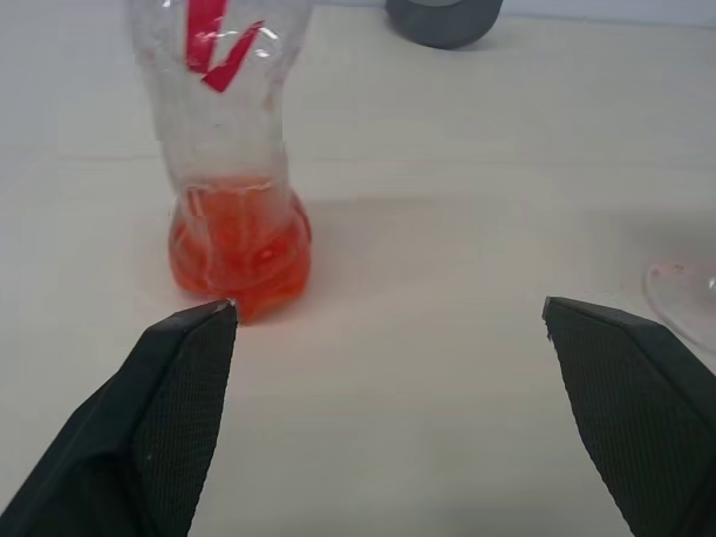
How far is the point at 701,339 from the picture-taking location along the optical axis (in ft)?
0.67

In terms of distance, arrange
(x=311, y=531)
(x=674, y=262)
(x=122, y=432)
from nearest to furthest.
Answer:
(x=122, y=432) → (x=311, y=531) → (x=674, y=262)

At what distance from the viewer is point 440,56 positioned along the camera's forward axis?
17.04 inches

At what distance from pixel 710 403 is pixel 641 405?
0.01 metres

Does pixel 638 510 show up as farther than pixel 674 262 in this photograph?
No

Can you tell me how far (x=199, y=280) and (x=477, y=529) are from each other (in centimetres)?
13.0

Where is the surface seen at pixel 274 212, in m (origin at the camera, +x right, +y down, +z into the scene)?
(-0.033, -0.022, 0.186)

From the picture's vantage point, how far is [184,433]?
0.07 meters

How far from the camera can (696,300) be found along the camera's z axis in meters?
0.22

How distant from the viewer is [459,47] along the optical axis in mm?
457

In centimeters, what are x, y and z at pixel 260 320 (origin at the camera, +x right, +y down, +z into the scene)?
(-4.0, 2.1, 18.8)

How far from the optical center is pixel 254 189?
18.0 centimetres

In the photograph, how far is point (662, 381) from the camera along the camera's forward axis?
6.6 centimetres

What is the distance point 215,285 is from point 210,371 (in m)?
0.10

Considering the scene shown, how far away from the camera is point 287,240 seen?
0.19 meters

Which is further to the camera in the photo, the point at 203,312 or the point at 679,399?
the point at 203,312

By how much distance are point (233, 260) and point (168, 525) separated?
0.401 feet

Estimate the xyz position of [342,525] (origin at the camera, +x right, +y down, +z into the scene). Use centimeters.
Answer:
(-0.4, 6.7, 11.9)

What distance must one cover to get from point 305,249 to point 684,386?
0.16 m

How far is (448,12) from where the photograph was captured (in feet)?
1.48

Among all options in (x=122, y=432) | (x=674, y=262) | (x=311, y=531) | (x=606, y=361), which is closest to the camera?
(x=122, y=432)

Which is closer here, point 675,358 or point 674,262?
point 675,358
